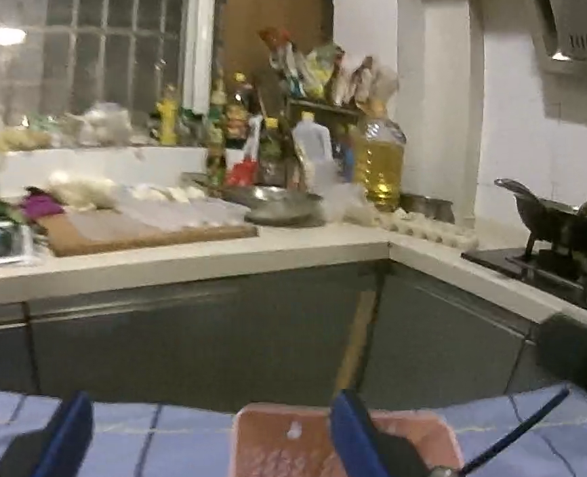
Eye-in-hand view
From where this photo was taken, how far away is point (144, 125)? 114.8 cm
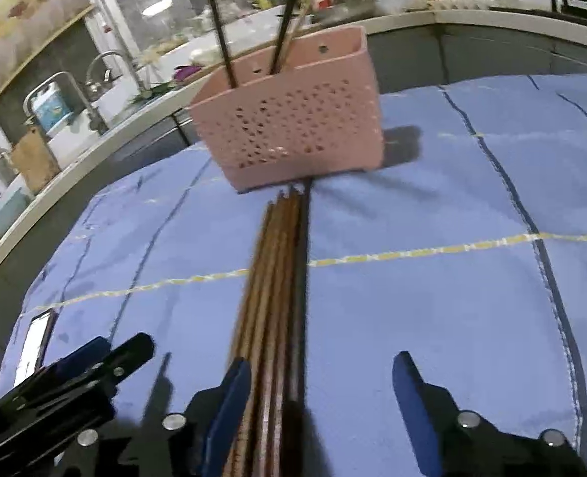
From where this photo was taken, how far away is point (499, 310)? 12.9 cm
